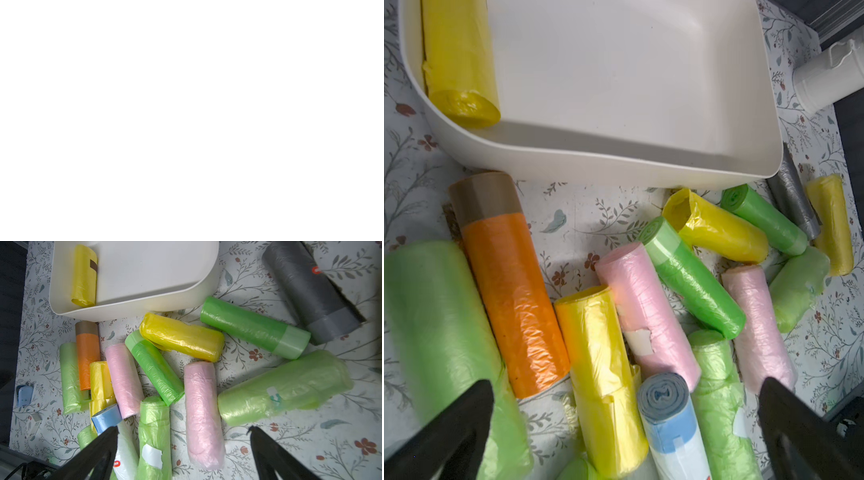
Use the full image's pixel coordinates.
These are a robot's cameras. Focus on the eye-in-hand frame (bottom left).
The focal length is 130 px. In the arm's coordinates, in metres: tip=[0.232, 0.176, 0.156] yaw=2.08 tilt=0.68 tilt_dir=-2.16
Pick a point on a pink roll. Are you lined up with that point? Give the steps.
Pink roll: at (203, 412)
Going straight down, the gripper lands at: (210, 405)
Error right in the picture ≈ -0.010 m
Error up in the picture ≈ -0.009 m
Picture right, in the arm's axes = (cos(yaw), sin(yaw)) = (cos(2.08), sin(2.08)) = (-0.487, 0.873)
Picture up, in the arm's axes = (-sin(yaw), cos(yaw)) = (-0.873, -0.487)
Move = error right · picture right + error up · picture up = -0.010 · (-0.487, 0.873) + (-0.009) · (-0.873, -0.487) = (0.013, -0.004) m
New position = tip + move = (0.232, 0.176) + (0.013, -0.004) = (0.245, 0.172) m
Length of the move = √(0.013² + (-0.004)²) = 0.014 m
Lined up (within 0.02 m)? 0.014 < 0.02, so yes
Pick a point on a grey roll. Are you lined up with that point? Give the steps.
Grey roll: at (309, 293)
Going straight down, the gripper lands at: (210, 405)
Error right in the picture ≈ 0.129 m
Error up in the picture ≈ 0.140 m
Picture right, in the arm's axes = (cos(yaw), sin(yaw)) = (cos(2.08), sin(2.08)) = (-0.487, 0.873)
Picture up, in the arm's axes = (-sin(yaw), cos(yaw)) = (-0.873, -0.487)
Move = error right · picture right + error up · picture up = 0.129 · (-0.487, 0.873) + 0.140 · (-0.873, -0.487) = (-0.185, 0.044) m
New position = tip + move = (0.232, 0.176) + (-0.185, 0.044) = (0.047, 0.220) m
Length of the move = √((-0.185)² + 0.044²) = 0.190 m
Lined up (within 0.02 m)? 0.190 ≥ 0.02, so no
